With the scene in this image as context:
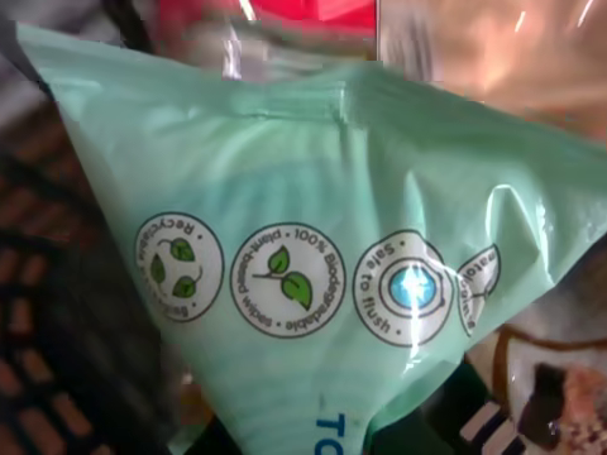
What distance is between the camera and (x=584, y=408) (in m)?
0.152

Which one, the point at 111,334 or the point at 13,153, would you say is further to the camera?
the point at 111,334

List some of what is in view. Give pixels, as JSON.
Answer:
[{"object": "green packet", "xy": [335, 254]}]

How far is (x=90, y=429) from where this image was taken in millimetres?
219

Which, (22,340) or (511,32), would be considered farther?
(22,340)

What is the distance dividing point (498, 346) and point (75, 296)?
0.760 feet

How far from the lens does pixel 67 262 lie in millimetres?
245

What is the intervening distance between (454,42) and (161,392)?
0.240 meters

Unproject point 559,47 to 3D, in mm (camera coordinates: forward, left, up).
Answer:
(162, -105, 74)

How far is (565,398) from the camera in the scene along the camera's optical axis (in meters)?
0.155

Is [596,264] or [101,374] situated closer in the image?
[596,264]

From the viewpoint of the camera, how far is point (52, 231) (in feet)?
0.740

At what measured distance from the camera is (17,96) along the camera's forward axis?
0.153 m

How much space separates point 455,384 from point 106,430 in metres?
0.202

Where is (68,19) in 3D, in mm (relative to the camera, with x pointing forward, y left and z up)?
(142, 79, 70)

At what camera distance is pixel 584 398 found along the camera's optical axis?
15.4 centimetres

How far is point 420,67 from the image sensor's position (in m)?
0.163

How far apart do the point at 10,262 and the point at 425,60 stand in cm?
22.0
